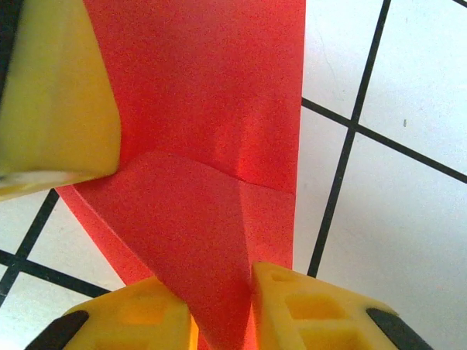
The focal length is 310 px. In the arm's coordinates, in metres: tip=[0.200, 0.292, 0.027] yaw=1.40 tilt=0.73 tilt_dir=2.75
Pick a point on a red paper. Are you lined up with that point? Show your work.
Red paper: at (202, 53)
Spot straight below the gripper: (217, 275)
Gap right in the image: about -0.006 m
Gap up in the image: about 0.085 m
Image right, in the arm's axes = (cos(yaw), sin(yaw)) = (cos(1.40), sin(1.40)) = (0.170, 0.985)
Image up, in the arm's axes = (-sin(yaw), cos(yaw)) = (-0.985, 0.170)
Move = gap right * image right + gap up * image up = -0.006 * (0.170, 0.985) + 0.085 * (-0.985, 0.170) = (-0.085, 0.009) m
Goal = tip + move = (0.200, 0.292) + (-0.085, 0.009) = (0.115, 0.301) m
Distance to move = sqrt((-0.085)^2 + 0.009^2) = 0.085 m
Lined up (within 0.02 m)? 0.085 >= 0.02, so no
